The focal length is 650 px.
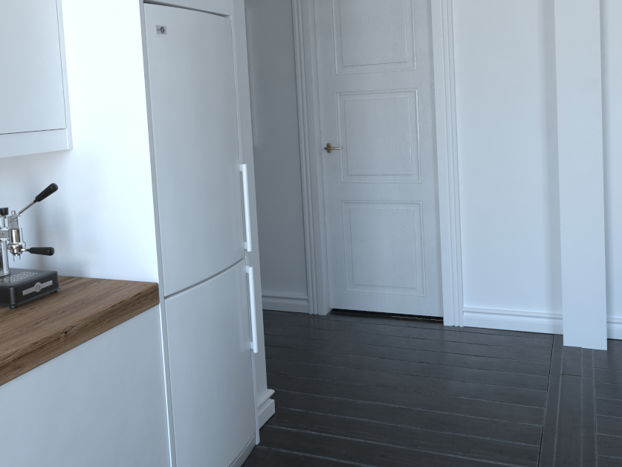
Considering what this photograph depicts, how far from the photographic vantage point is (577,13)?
133 inches

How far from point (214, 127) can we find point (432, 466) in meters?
1.57

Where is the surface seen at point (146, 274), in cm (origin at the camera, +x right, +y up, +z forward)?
(-55, -14, 223)

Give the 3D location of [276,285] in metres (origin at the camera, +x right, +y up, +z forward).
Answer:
(-0.24, -0.36, 4.66)

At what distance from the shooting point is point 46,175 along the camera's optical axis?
91.3 inches

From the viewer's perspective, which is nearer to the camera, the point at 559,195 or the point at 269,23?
the point at 559,195

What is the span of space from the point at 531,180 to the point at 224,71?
7.02 feet

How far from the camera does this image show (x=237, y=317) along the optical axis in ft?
8.85

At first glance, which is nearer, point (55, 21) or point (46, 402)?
point (46, 402)

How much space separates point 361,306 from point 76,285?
2.55 m

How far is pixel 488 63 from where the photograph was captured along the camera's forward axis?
12.4 ft

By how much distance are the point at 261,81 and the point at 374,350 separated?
74.9 inches

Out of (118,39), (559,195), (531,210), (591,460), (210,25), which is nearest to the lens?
(118,39)

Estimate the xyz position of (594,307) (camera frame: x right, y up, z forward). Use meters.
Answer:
(1.56, -0.40, 3.68)

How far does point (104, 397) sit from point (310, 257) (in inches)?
101

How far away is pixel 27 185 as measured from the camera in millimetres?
2365

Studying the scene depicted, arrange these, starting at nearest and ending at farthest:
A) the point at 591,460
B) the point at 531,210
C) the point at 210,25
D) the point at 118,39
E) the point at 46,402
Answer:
1. the point at 46,402
2. the point at 118,39
3. the point at 210,25
4. the point at 591,460
5. the point at 531,210

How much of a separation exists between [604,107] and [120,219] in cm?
275

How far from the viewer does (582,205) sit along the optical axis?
3.59 meters

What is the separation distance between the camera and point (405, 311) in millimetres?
4389

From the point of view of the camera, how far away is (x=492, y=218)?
13.1 ft

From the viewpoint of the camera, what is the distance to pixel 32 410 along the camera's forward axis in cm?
176

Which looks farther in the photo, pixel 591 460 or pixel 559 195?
pixel 559 195
